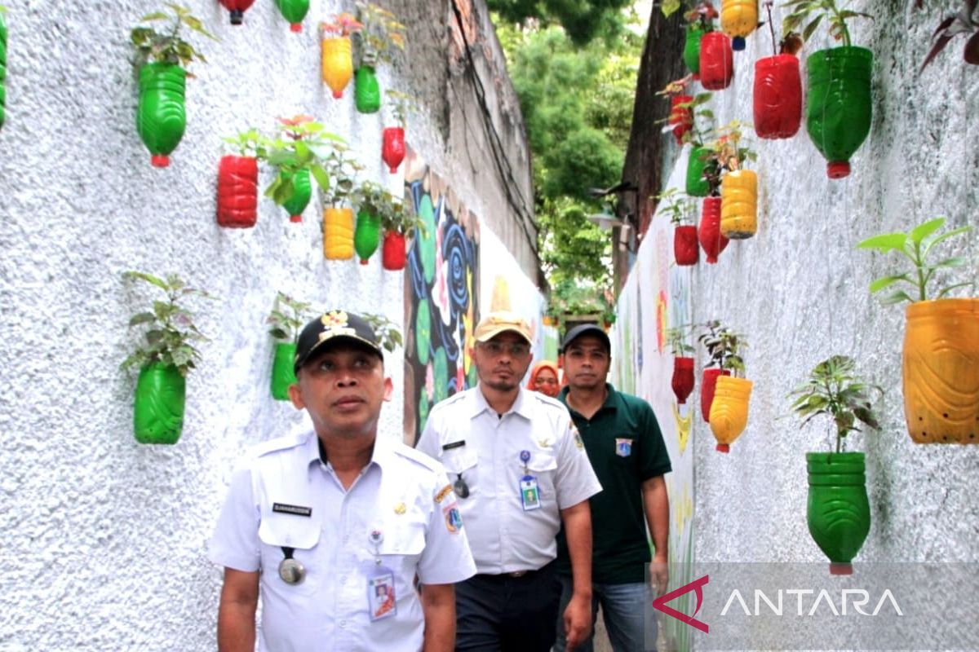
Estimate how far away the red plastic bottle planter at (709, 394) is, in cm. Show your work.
Edges: (726, 370), (704, 421)
Actual span ≈ 21.2 cm
Span in pixels = √((726 − 704)² + (421 − 370)²) = 56 px
Focal length ≈ 1000 px
Distance from the camera = focal length × actual span ÷ span in pixels = 1000 × 21.2 ÷ 56 = 378.6 cm
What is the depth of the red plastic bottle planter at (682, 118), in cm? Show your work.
Edges: (683, 92), (679, 144)
Actual span ≈ 24.0 cm
Span in pixels = √((683 − 679)² + (144 − 92)²) = 52 px
Distance from the camera = focal length × actual span ÷ span in pixels = 1000 × 24.0 ÷ 52 = 461.5 cm
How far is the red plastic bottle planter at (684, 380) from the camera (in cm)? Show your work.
Edges: (685, 356), (680, 404)
Actual span ≈ 24.3 cm
Span in pixels = √((685 − 680)² + (404 − 356)²) = 48 px
Distance from the camera = focal length × actual span ÷ span in pixels = 1000 × 24.3 ÷ 48 = 506.2 cm
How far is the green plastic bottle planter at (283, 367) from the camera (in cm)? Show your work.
Edges: (286, 341), (281, 400)
Actual span ≈ 22.2 cm
Span in pixels = √((286 − 281)² + (400 − 341)²) = 59 px
Distance from the camera = focal length × actual span ÷ span in pixels = 1000 × 22.2 ÷ 59 = 376.3 cm
